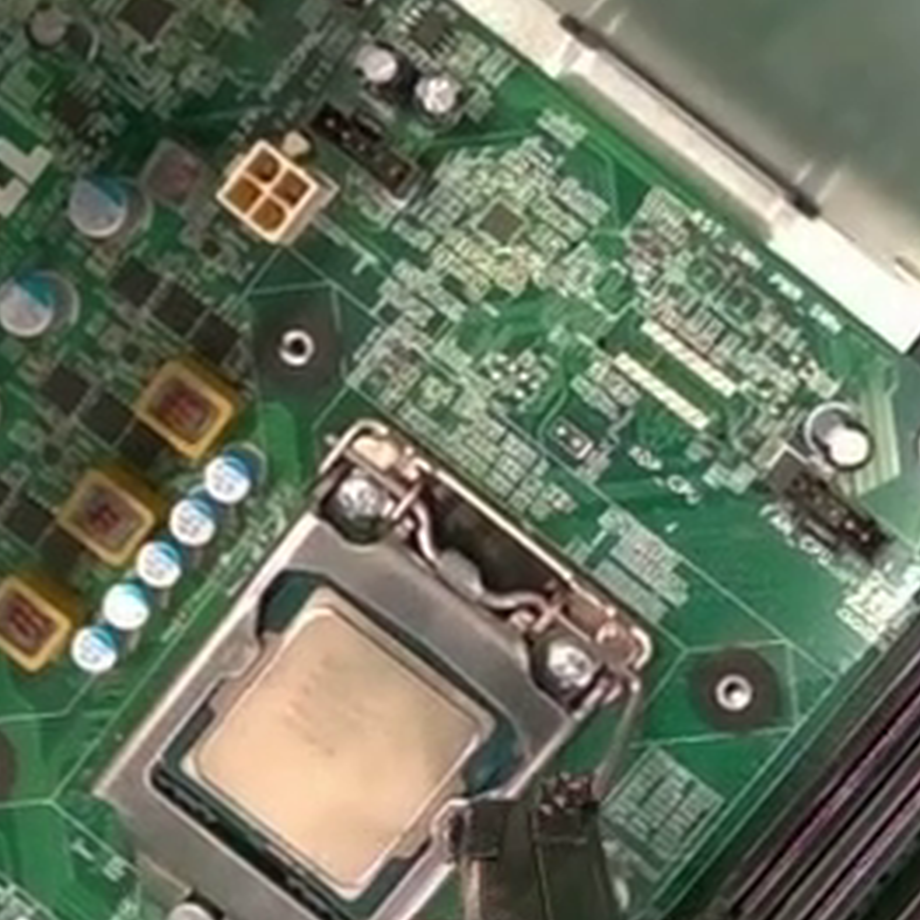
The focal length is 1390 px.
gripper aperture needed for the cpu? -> ~1.2 inches
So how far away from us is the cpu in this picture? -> ~7.3 inches
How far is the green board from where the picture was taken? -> ~7.4 inches
